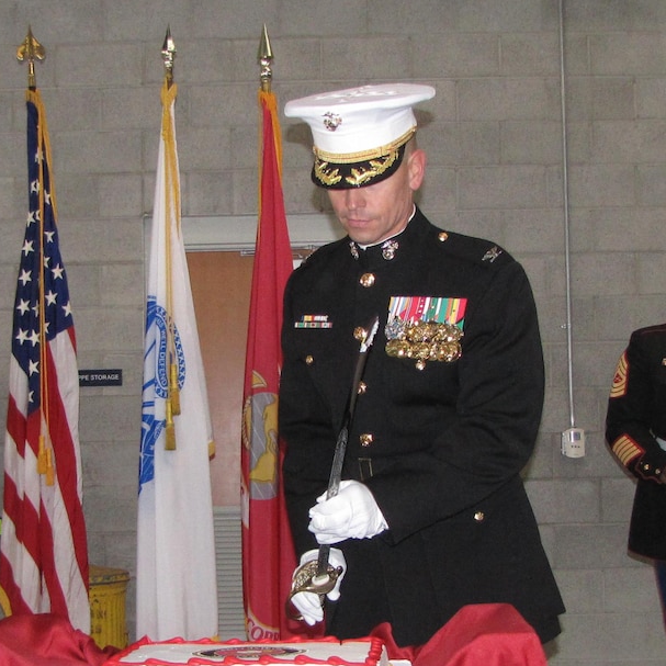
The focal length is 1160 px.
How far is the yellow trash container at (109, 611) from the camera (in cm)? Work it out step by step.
Opposite edges: (106, 566), (106, 648)
Actual size ≈ 31.4 cm
Size in pixels = 648 − 566 = 82 px
Depth = focal length × actual size / size in pixels = 1160 × 31.4 / 82 = 444.2 cm
